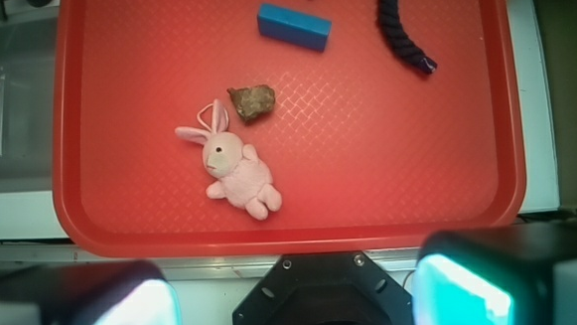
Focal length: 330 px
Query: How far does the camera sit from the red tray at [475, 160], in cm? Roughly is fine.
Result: 29
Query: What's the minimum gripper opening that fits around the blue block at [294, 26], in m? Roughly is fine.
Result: 0.03
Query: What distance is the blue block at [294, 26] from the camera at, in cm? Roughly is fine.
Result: 26
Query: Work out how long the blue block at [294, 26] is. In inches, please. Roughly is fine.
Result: 2
